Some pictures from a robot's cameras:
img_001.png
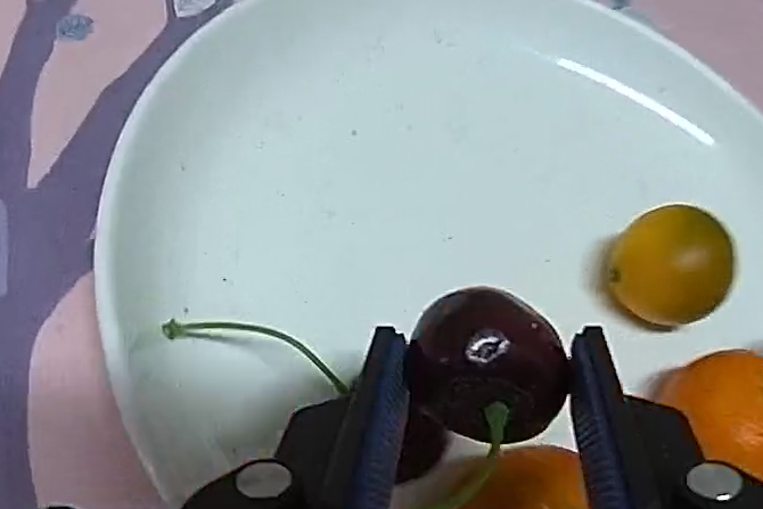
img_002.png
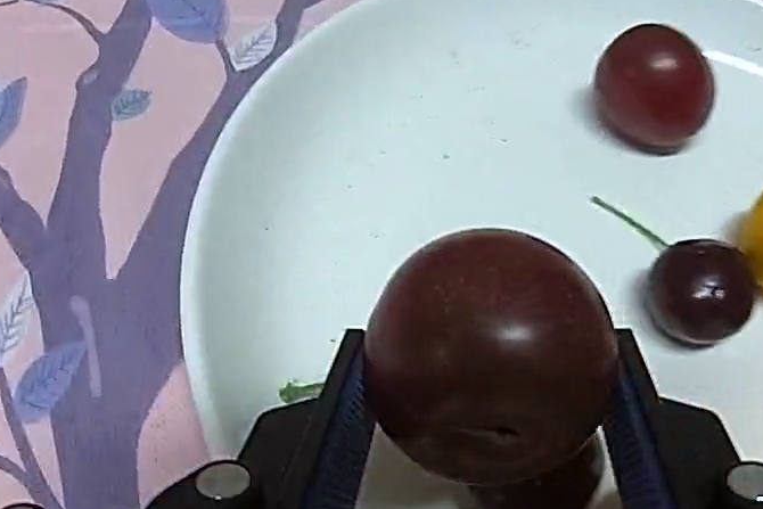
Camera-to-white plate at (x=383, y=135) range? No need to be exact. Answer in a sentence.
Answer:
In camera coordinates, the white plate at (x=383, y=135) has a depth of 206 mm.
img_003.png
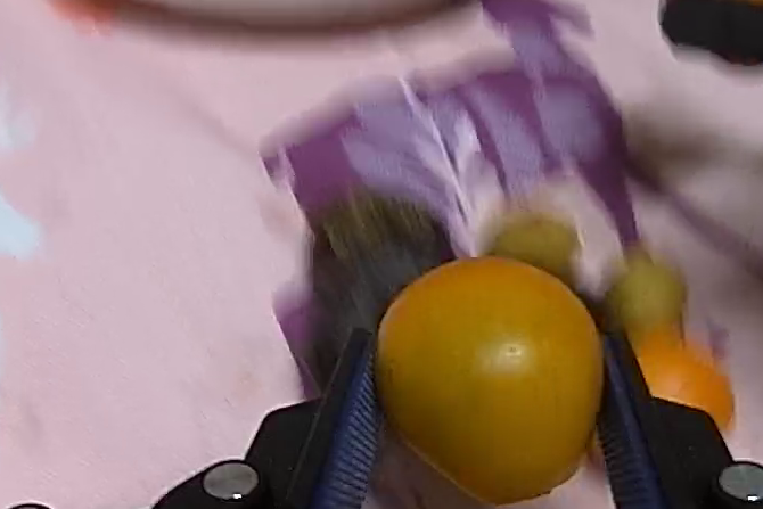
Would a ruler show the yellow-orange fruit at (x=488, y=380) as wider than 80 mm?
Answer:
No
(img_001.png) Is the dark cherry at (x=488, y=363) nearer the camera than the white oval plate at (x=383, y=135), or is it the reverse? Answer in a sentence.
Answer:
Depth-wise, of the dark cherry at (x=488, y=363) and the white oval plate at (x=383, y=135), the nearer is the dark cherry.
